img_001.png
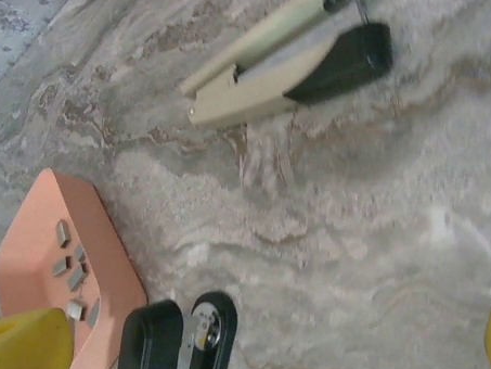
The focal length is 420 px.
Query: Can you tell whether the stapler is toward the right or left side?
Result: right
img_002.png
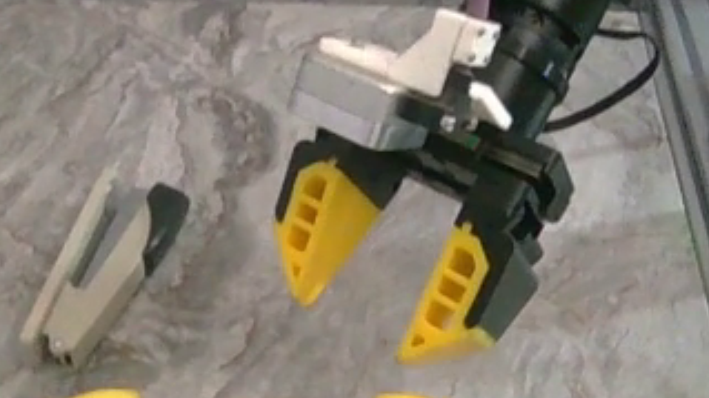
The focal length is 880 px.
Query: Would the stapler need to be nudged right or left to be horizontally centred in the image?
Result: right
